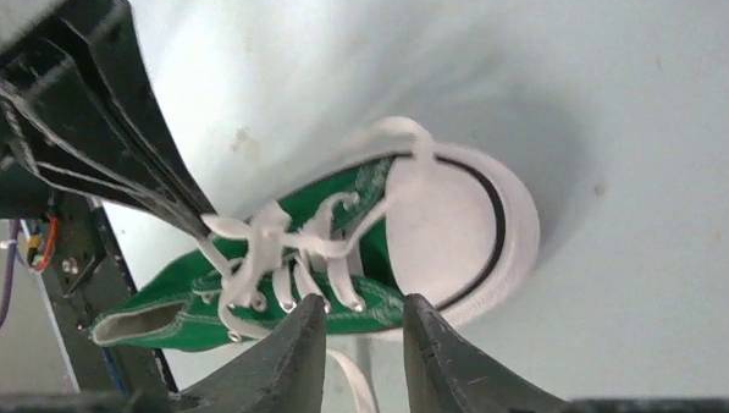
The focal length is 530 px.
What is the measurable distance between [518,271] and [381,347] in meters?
0.10

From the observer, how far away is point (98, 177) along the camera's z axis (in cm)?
22.9

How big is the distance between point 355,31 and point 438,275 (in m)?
0.15

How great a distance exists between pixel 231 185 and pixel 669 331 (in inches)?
10.45

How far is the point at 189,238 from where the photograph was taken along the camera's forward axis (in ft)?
1.25

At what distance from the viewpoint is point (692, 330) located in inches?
7.94

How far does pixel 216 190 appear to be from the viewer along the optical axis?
1.188 ft

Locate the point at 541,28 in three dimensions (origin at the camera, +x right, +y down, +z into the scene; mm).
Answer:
(79, -79, 238)

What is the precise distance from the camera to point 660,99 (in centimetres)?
21.1

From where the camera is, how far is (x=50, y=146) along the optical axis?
0.697 feet

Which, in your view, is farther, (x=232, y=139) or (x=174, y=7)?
(x=174, y=7)

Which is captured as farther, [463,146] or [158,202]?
[463,146]

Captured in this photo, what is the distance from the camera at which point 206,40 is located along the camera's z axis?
1.212 ft

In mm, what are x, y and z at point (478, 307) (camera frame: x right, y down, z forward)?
(48, 43, 220)

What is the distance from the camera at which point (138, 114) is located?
20.9 cm

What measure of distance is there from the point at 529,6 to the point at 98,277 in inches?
15.48

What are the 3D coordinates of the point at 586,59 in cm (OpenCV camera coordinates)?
(9.5, -6.2, 22.7)

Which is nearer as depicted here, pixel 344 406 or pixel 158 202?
pixel 158 202

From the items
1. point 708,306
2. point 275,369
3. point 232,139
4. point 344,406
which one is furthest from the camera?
point 232,139

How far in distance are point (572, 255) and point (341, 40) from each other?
0.563 ft

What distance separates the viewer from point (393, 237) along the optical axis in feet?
0.75

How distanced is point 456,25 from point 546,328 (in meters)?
0.15

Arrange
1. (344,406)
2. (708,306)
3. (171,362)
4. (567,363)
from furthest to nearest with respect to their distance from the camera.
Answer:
1. (171,362)
2. (344,406)
3. (567,363)
4. (708,306)
